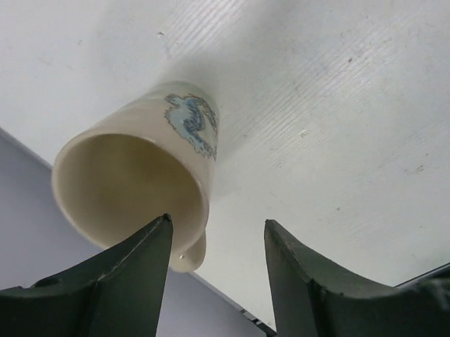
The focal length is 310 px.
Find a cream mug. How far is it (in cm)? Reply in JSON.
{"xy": [131, 187], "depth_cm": 22.9}
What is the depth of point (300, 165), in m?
0.306
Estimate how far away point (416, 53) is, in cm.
24.1
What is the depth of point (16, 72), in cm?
28.4
